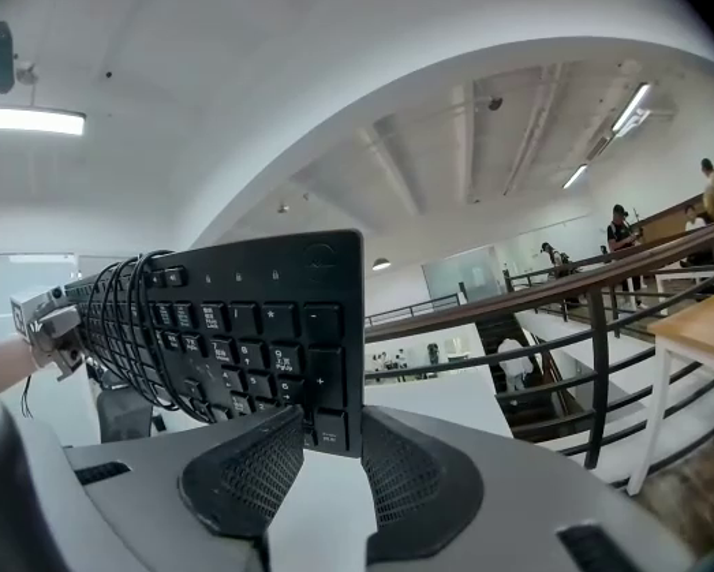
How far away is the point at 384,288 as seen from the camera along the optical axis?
6355 mm

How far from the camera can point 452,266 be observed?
5.71 metres

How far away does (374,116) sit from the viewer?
111.7 centimetres

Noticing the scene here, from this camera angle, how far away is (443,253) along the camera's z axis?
18.688 ft

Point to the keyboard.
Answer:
(249, 336)

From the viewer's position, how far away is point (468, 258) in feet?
18.22

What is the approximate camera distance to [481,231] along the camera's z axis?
526.3cm

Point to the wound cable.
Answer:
[119, 329]

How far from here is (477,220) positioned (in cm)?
526.9
